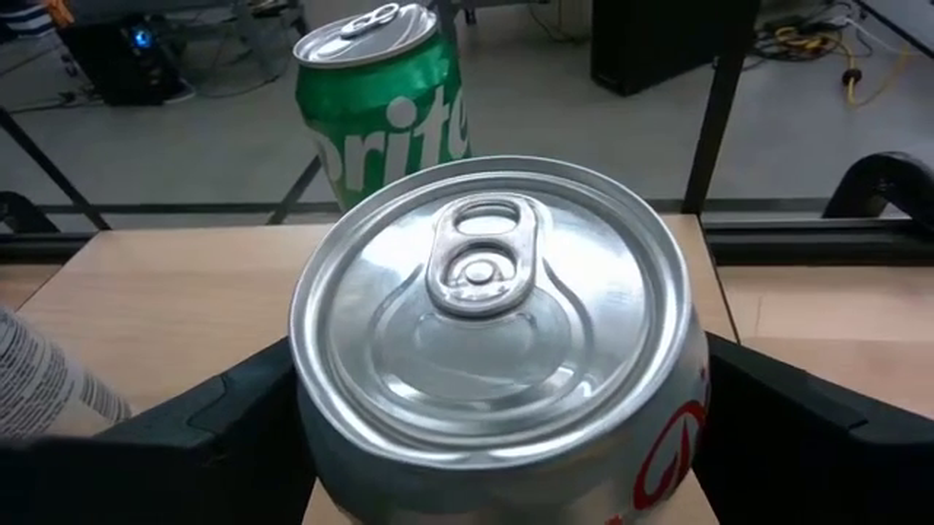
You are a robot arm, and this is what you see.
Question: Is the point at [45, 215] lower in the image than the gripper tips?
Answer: no

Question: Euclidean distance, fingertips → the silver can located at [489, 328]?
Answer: 41 mm

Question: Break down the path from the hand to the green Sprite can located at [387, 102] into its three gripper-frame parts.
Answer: 38 mm to the left / 49 mm up / 80 mm forward

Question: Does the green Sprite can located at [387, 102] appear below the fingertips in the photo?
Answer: no

